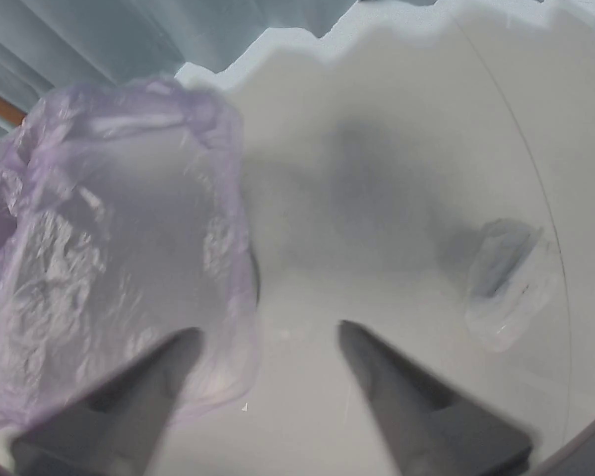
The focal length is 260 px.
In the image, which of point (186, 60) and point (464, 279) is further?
point (186, 60)

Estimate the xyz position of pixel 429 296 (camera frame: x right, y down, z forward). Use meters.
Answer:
(0.126, 0.057, 0.235)

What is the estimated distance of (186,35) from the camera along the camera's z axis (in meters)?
0.345

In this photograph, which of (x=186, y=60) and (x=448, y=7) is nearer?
(x=448, y=7)

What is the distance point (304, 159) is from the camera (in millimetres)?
320

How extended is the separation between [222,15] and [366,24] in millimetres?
261

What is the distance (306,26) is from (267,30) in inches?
4.89

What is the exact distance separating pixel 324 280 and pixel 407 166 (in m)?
0.157

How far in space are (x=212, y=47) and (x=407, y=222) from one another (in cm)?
44.0

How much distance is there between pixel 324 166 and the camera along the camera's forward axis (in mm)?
309

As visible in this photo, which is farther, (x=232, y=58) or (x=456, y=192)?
(x=232, y=58)

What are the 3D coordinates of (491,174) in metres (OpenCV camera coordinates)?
(0.214, -0.061, 0.241)

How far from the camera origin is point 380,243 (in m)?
0.263

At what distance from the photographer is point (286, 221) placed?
0.304 metres

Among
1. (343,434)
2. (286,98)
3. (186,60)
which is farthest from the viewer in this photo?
(186,60)

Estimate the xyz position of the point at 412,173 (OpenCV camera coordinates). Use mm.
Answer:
(130, -69, 271)

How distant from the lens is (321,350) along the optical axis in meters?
0.251

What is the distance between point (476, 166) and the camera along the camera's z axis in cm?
24.8

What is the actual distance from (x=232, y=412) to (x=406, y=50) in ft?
1.744

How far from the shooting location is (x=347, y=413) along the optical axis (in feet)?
0.736

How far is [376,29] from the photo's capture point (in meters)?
0.347

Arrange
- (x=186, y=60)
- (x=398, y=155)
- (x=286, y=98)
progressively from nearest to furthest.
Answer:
(x=398, y=155), (x=286, y=98), (x=186, y=60)

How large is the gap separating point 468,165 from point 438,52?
0.647 ft
